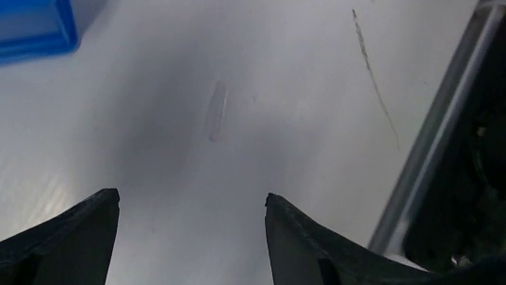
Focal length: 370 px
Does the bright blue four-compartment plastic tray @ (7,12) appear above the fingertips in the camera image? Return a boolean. True
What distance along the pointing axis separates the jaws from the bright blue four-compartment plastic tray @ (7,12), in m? 0.03
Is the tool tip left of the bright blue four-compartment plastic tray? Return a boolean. False
